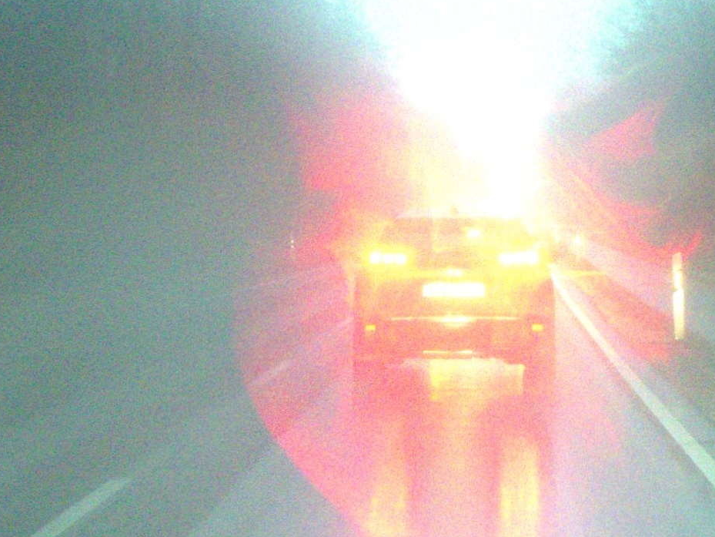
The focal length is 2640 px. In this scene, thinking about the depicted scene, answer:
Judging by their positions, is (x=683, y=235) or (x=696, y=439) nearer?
(x=696, y=439)

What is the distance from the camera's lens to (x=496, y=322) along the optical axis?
2156 centimetres

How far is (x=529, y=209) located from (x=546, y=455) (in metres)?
2.02

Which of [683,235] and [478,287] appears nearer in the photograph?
[478,287]

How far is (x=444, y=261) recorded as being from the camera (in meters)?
21.6

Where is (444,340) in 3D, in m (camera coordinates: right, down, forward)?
(0.72, 0.59, 21.69)

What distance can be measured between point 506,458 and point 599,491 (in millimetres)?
819

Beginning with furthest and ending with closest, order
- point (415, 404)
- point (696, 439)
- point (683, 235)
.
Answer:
point (683, 235)
point (415, 404)
point (696, 439)

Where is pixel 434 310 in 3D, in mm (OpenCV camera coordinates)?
(626, 344, 21567)

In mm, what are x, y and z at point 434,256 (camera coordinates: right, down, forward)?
(633, -98, 21627)

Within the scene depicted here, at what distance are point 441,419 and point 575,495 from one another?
1.26 m

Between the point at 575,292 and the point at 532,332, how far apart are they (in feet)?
1.60

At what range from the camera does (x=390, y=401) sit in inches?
853

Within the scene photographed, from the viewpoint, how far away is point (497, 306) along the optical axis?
21590 millimetres

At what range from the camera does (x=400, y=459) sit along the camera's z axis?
21.6 meters

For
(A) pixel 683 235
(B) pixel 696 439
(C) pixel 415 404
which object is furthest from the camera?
(A) pixel 683 235

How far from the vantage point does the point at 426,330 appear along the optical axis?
21.6 meters

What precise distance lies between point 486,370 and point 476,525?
125 cm

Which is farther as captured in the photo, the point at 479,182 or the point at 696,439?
the point at 479,182

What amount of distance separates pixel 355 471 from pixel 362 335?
3.64 ft

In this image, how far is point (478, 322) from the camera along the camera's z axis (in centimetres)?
2159

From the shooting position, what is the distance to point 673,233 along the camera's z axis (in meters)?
32.2

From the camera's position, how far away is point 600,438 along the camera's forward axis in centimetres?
2149
